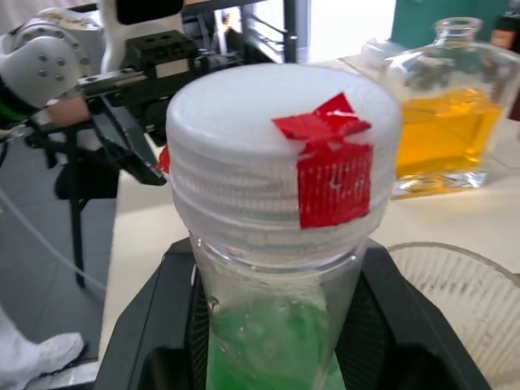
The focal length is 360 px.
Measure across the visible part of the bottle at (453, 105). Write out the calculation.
True span ≈ 14.9 cm
Edges: (445, 19), (462, 188)
Span in pixels = √((462 - 445)² + (188 - 19)²) = 170 px
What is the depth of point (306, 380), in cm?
7.7
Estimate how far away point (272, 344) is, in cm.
7.0
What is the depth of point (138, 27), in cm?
19.7
